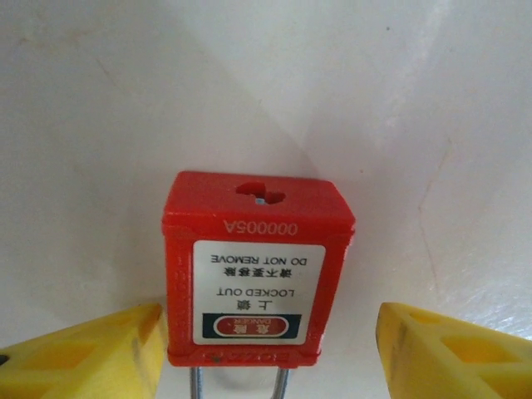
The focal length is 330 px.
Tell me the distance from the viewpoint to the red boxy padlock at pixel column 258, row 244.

0.065 metres

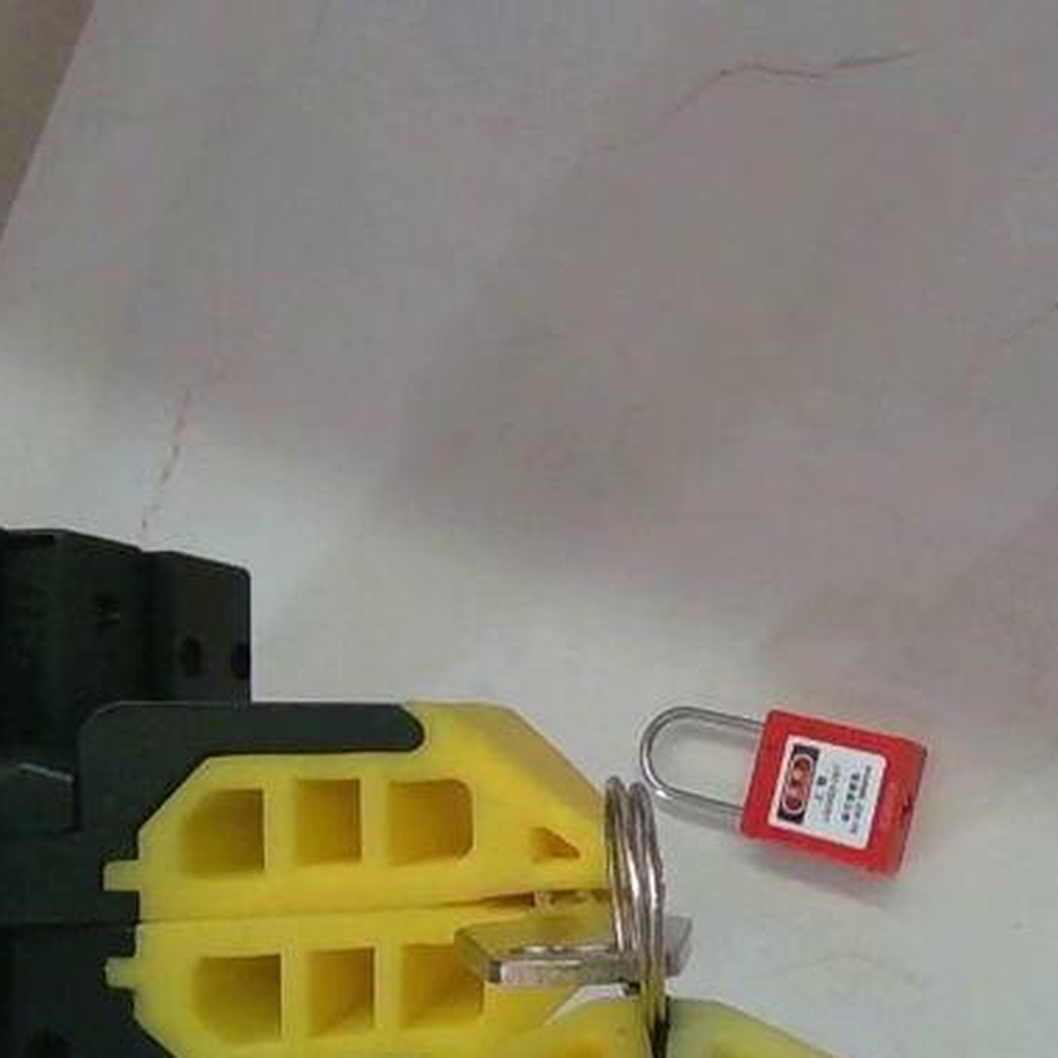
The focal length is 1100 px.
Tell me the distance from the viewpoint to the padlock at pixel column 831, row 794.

0.315 metres

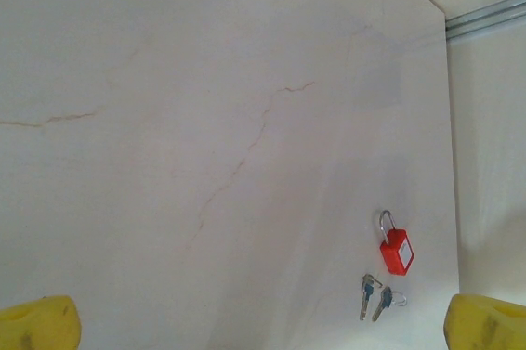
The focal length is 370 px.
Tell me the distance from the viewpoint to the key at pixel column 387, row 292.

0.460 metres

